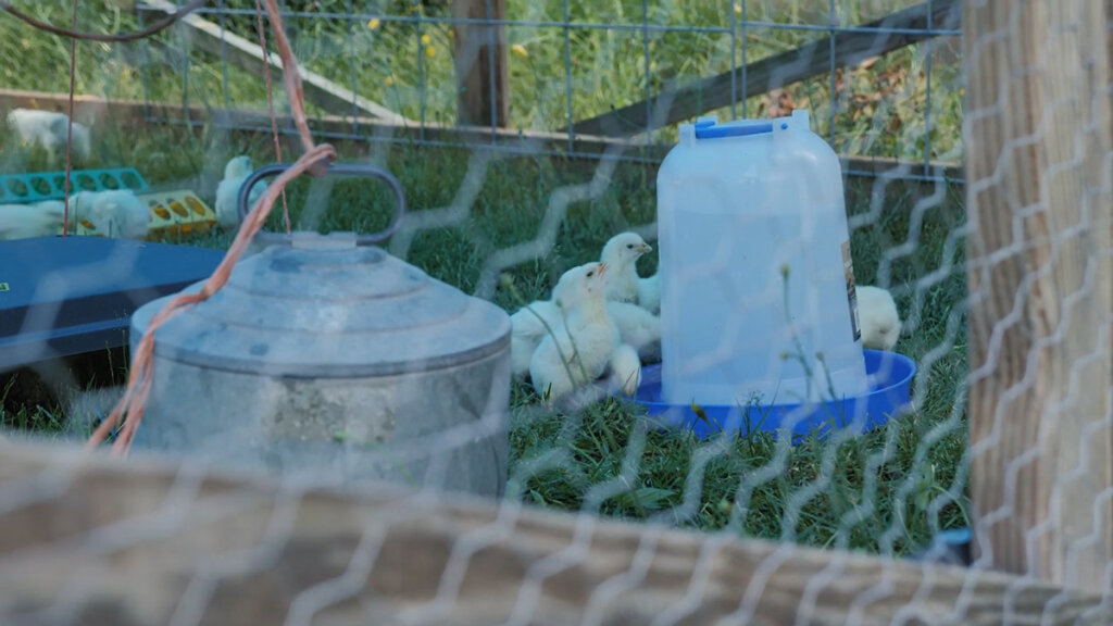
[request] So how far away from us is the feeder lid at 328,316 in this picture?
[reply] Somewhere near 1567 mm.
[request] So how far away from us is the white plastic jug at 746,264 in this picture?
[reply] Somewhere near 2132 mm.
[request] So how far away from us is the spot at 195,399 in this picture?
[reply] Somewhere near 1567 mm.
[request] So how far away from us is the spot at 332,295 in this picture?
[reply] Somewhere near 1576 mm.
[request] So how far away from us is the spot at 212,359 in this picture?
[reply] Somewhere near 1550 mm.
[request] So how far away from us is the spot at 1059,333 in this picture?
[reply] Somewhere near 1513 mm.
